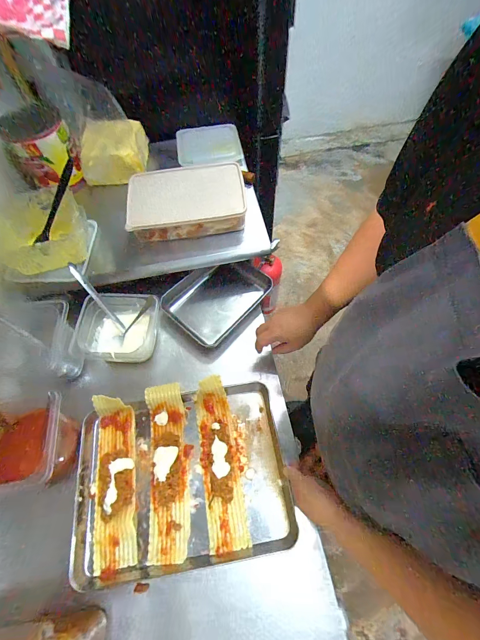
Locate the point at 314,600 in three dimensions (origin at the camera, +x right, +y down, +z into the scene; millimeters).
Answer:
(129, 486, 491)

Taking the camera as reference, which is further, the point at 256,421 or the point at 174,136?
the point at 174,136

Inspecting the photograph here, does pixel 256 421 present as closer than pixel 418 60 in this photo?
Yes

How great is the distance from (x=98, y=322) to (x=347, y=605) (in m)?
1.282

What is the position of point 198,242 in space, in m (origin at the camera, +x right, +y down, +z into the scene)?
(-0.103, -0.194, 0.707)

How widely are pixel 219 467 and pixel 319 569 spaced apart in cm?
24.6

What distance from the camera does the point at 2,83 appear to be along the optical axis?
1.807 ft

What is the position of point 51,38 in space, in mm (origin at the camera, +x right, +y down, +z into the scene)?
(-212, -317, 319)

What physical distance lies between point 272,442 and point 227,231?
503mm

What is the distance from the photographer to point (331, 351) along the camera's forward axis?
0.364 m

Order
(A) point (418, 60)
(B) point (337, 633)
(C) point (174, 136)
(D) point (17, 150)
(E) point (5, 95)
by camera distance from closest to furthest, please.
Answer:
(B) point (337, 633) < (E) point (5, 95) < (D) point (17, 150) < (C) point (174, 136) < (A) point (418, 60)

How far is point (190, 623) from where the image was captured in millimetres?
489

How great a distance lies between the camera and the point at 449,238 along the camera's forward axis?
0.224 meters

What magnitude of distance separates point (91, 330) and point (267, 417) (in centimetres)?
45.1

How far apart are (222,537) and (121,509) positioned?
19.5cm

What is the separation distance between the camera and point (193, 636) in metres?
0.481

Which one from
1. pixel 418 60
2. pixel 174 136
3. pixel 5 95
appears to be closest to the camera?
pixel 5 95

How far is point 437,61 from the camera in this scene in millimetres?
1782

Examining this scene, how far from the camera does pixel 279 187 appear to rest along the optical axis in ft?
6.162

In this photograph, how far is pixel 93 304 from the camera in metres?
0.649

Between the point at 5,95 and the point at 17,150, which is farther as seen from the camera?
the point at 17,150

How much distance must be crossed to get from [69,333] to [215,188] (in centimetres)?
50.8

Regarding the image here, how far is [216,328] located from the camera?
73.5 centimetres
